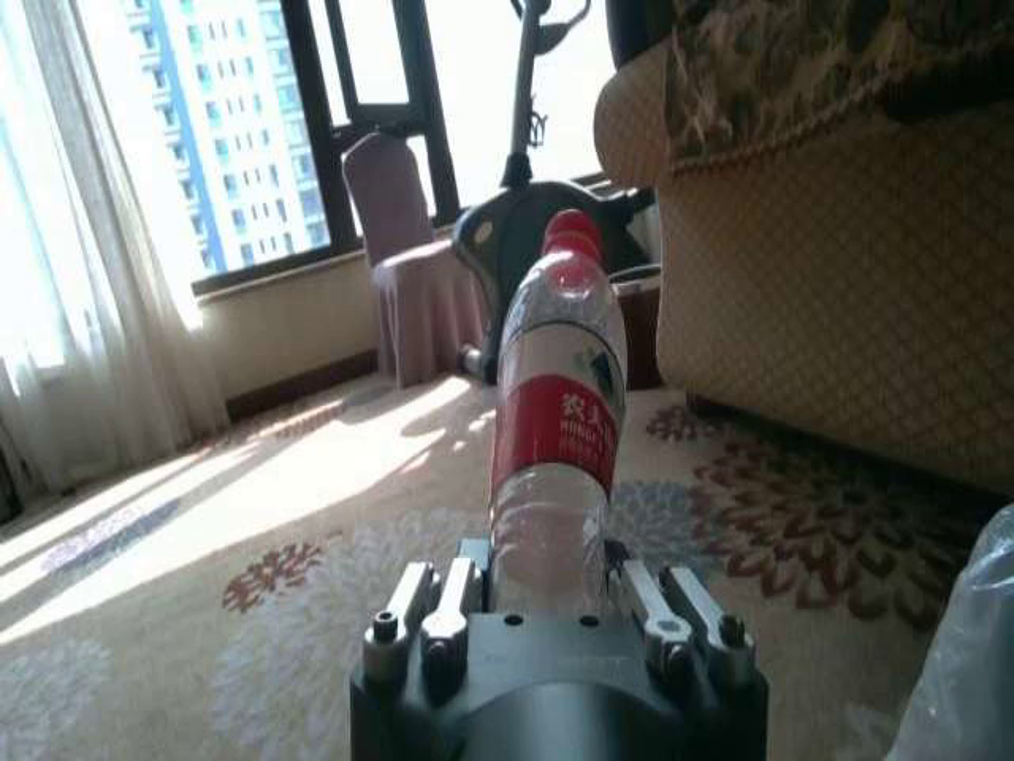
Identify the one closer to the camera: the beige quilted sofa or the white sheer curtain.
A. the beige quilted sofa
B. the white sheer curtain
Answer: A
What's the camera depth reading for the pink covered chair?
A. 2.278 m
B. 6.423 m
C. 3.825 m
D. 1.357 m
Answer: A
